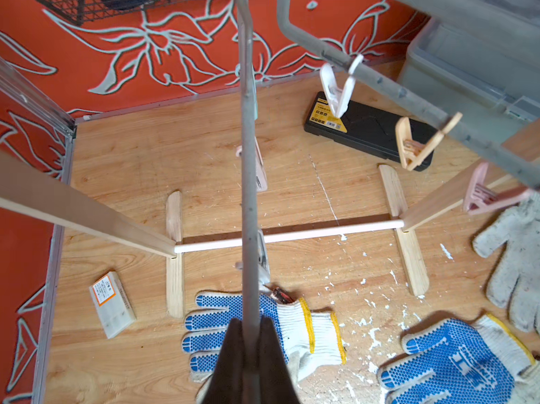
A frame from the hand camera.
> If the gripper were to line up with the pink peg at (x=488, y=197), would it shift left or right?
right
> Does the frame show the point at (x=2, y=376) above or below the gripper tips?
below
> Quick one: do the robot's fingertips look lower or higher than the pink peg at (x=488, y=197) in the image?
lower
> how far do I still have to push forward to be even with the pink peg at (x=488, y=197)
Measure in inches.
~4.8 in
